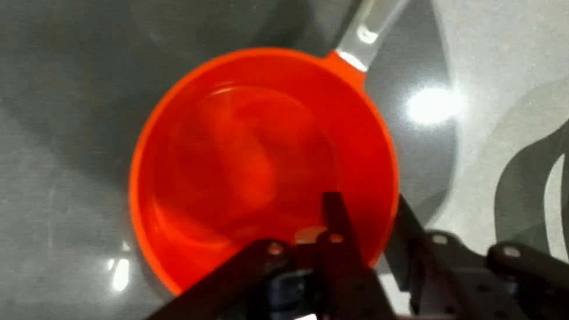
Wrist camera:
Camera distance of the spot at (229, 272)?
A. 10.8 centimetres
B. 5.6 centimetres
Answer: A. 10.8 centimetres
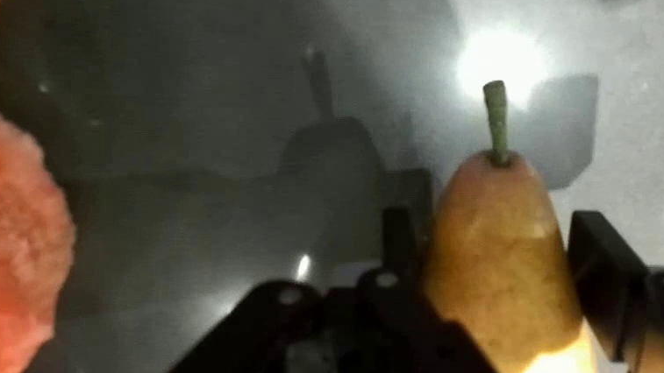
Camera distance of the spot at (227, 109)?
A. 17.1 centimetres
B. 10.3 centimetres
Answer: A. 17.1 centimetres
